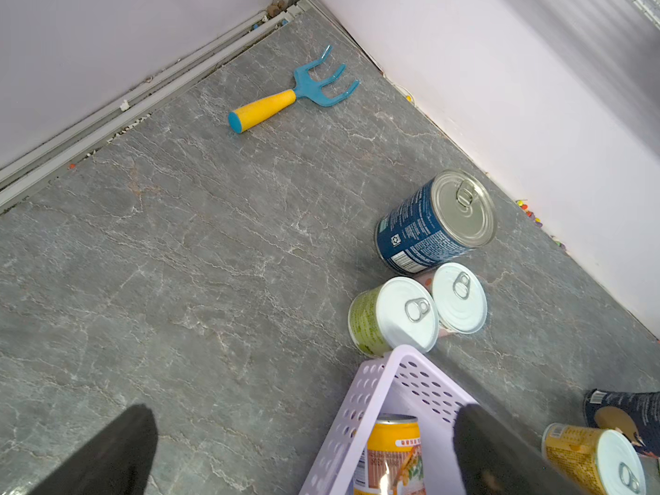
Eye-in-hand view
Input: To line the hand up with the pale-lidded can near [387, 484], how far left or right, and how far up or down?
[a] 7 cm left, then 18 cm down
[b] 7 cm right, then 18 cm up
[c] 7 cm left, then 18 cm up
[d] 7 cm right, then 18 cm down
Output: d
Input: How far must the arm move sideways so the gripper is aligned with the tall can near [440, 224]?
[a] 14 cm left
[b] 14 cm right
Output: b
Input: What is the distance that the fingertips are from the basket near [421, 385]?
[a] 14 cm
[b] 26 cm
Output: b
Input: If the gripper moves 4 cm in the direction it points, is it still short of the pale-lidded can near [387, 484], or not?
[a] Yes
[b] No
Output: a
Input: Robot, how far forward along the gripper's axis is the tall can near [440, 224] from your fingertips?
[a] 7 cm
[b] 4 cm
[c] 23 cm
[d] 12 cm
Output: c
